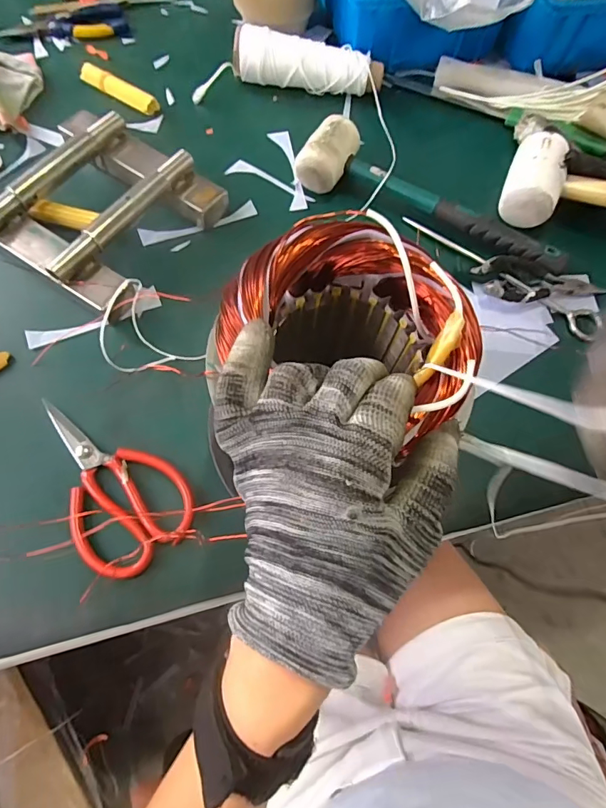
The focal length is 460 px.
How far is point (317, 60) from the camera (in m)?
0.511
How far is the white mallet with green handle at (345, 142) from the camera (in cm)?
46.2
